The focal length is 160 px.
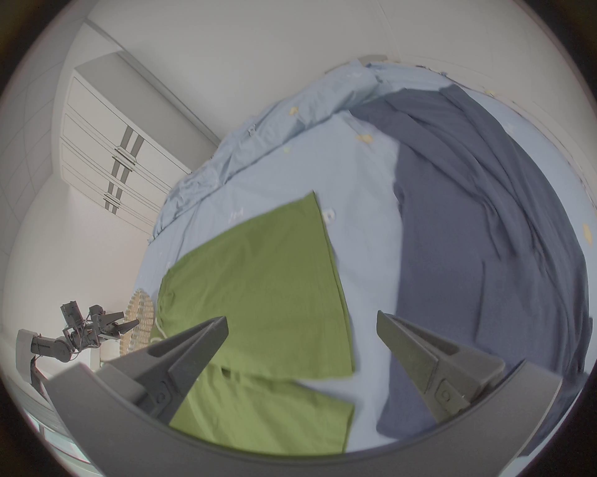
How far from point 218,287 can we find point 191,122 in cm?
168.6

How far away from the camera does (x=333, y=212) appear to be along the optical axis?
22.8 cm

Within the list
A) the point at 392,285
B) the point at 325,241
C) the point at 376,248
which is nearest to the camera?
the point at 392,285

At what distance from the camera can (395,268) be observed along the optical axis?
0.504 ft

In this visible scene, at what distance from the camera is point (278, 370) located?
0.145 m

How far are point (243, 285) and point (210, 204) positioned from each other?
1.318 feet

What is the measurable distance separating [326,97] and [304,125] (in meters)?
0.108

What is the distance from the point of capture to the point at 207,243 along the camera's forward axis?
0.370 metres

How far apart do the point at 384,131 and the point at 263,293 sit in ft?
1.153

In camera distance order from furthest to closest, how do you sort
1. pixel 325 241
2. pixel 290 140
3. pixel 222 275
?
pixel 290 140, pixel 222 275, pixel 325 241

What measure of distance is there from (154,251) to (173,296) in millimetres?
677

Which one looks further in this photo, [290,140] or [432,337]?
[290,140]

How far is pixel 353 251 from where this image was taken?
0.188m

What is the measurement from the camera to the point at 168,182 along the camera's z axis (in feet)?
3.719

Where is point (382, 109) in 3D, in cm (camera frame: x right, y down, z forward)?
(18.9, -28.6, 26.9)

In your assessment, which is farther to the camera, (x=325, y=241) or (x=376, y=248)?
(x=325, y=241)

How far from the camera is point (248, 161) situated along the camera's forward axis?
488 mm

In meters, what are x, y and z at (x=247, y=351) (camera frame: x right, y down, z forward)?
(-0.063, 0.139, 0.169)

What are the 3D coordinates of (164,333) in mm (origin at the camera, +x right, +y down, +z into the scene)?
(-328, 232, 288)

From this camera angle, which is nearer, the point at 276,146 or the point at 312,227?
the point at 312,227

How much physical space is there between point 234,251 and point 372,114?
408mm

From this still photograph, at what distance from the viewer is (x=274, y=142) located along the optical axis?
1.468 ft

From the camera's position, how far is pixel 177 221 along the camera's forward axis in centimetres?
70.1
